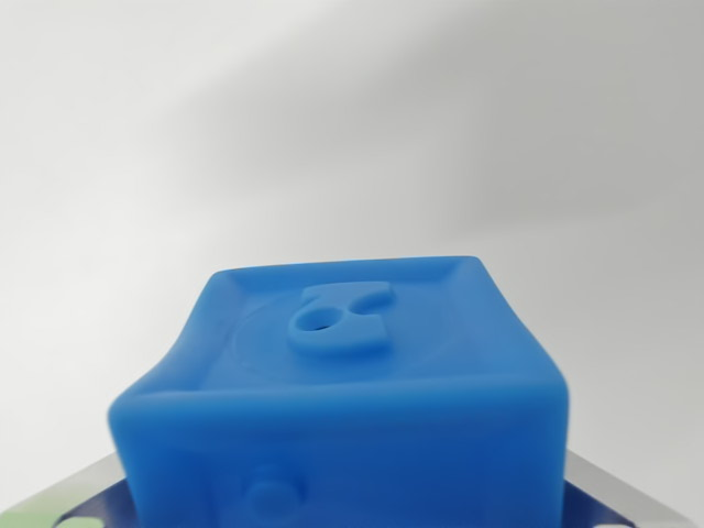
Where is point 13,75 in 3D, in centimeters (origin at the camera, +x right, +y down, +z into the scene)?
(-11.8, -6.5, 19.0)

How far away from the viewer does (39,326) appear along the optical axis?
0.217 meters

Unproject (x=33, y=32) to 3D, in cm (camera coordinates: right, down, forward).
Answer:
(-10.9, -7.8, 18.6)

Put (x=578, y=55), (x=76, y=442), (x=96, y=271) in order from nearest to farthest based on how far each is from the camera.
1. (x=578, y=55)
2. (x=96, y=271)
3. (x=76, y=442)

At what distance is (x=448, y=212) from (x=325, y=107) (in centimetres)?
5.8

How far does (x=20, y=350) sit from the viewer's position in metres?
0.221

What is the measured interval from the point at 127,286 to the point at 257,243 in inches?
2.10

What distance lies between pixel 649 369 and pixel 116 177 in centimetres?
21.5

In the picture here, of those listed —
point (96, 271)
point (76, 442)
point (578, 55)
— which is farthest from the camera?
point (76, 442)

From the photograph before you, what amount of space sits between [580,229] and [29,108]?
0.654 ft

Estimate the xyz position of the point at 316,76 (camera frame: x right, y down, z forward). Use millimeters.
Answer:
(-15, -64, 190)

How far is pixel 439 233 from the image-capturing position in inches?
8.08

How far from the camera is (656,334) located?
216 mm

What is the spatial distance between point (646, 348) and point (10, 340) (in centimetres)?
24.8

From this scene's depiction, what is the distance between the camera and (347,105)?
19.2 centimetres

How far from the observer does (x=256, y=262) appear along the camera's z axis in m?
0.209

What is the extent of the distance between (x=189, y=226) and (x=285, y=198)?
0.037 metres

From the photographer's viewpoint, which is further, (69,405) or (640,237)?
(69,405)

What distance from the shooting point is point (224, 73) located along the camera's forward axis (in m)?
0.190

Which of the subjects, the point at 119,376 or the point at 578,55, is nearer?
the point at 578,55

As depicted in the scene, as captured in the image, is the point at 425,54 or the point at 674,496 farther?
the point at 674,496

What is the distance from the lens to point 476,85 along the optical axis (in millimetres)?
190

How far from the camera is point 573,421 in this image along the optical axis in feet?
0.748
